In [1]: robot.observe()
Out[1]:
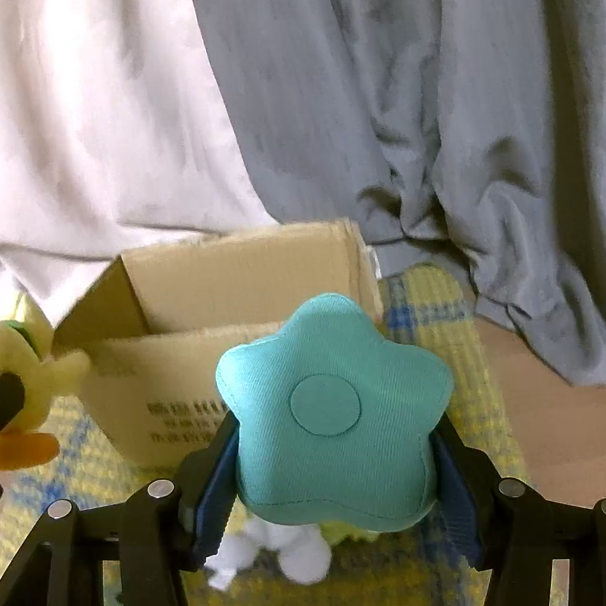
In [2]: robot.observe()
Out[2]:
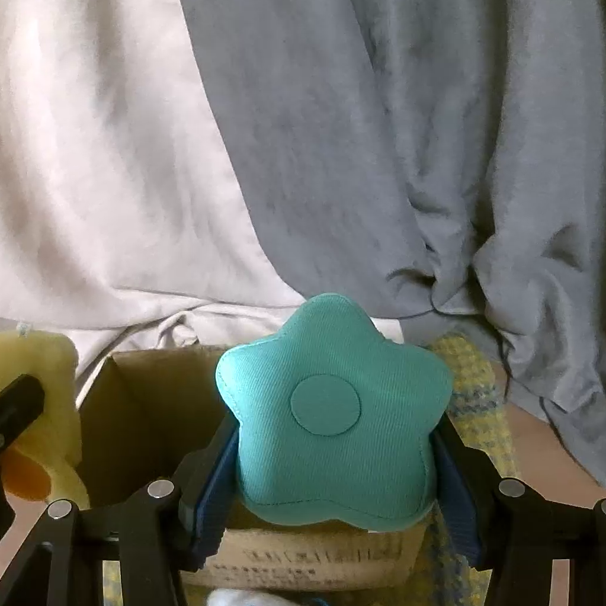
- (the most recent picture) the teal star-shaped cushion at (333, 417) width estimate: 6.3 cm
